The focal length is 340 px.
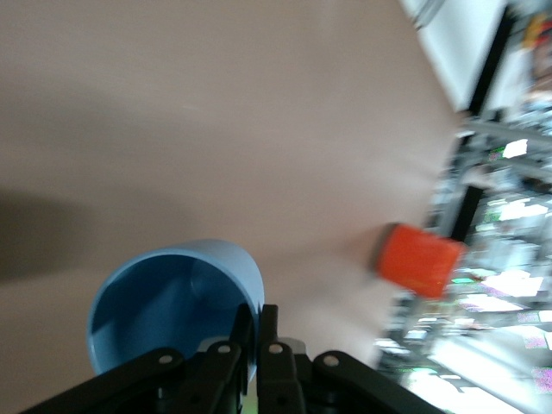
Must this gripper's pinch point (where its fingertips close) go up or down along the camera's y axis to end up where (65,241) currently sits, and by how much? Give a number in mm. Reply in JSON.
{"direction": "up", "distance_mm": 37}

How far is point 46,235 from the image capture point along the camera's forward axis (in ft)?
0.848

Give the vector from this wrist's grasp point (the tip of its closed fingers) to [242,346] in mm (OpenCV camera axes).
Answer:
(-3, -10, -37)

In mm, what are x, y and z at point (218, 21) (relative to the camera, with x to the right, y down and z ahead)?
(-57, -181, 317)

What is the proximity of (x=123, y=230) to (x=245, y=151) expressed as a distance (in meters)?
0.166

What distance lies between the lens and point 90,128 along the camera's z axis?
26.0 centimetres

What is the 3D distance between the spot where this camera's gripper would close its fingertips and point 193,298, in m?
0.085

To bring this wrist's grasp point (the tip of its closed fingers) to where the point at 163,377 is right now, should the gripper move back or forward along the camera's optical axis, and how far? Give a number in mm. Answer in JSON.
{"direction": "back", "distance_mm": 59}

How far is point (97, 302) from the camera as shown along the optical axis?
0.138 metres

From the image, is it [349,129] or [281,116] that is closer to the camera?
[281,116]

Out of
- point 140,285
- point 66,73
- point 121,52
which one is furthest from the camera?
point 121,52

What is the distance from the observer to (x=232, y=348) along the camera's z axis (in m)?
0.121

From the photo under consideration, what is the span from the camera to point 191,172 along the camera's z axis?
0.349 meters

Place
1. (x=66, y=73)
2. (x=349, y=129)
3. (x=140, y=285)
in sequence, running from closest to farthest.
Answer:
(x=140, y=285) → (x=66, y=73) → (x=349, y=129)

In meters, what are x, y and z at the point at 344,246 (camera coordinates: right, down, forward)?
(0.146, 0.079, 0.743)

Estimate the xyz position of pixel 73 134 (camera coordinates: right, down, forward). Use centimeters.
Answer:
(-15.6, -5.8, 25.2)

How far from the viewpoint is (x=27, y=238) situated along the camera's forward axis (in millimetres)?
249

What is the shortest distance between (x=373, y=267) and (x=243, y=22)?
30.96 inches

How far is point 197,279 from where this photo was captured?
23.7 cm

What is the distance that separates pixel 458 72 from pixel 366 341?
0.929 metres

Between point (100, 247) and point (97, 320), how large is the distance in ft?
0.576

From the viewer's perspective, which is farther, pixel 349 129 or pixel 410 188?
pixel 410 188

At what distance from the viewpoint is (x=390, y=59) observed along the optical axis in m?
0.628

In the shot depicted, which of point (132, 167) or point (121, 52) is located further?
point (132, 167)

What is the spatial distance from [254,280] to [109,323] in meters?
0.070

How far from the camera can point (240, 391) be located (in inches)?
5.02

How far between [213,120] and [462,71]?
3.337 ft
